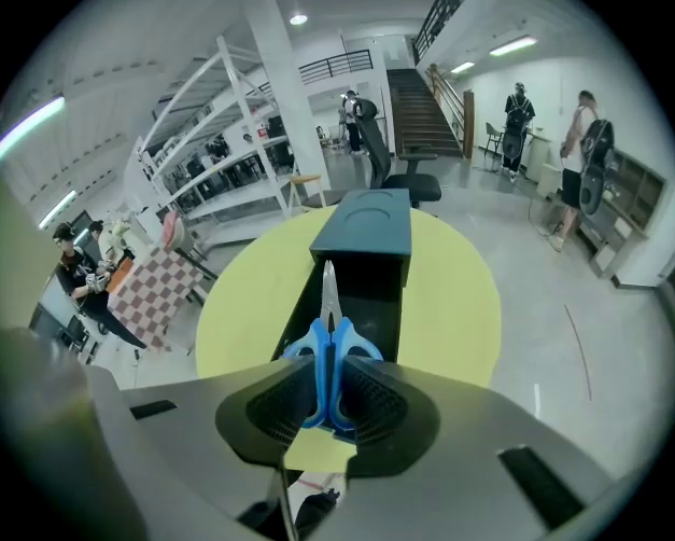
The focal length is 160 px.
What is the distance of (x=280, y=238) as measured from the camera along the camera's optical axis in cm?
42.5

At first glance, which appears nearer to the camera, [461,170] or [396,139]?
[461,170]

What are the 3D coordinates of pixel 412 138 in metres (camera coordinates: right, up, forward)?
(1.462, 2.552, 2.481)

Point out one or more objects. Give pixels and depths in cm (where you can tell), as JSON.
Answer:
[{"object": "scissors", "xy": [328, 347]}, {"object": "box", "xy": [365, 230], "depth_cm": 23.7}]

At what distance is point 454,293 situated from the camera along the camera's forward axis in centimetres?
21.7

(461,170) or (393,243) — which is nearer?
(393,243)

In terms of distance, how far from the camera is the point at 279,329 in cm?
24.1

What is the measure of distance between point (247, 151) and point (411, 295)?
1542mm

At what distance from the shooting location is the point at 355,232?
0.237 m

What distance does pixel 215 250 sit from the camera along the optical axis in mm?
2094

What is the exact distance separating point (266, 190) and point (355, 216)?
57.57 inches

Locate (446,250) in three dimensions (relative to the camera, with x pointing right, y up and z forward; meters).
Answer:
(0.209, 0.039, 0.278)

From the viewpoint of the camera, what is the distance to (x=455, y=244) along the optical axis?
28.4 cm

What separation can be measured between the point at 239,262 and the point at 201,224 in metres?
3.280

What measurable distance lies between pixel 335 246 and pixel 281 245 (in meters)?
0.232

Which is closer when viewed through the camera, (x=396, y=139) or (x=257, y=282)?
(x=257, y=282)

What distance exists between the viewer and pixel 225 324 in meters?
0.262

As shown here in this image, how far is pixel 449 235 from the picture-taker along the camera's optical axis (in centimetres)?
30.4
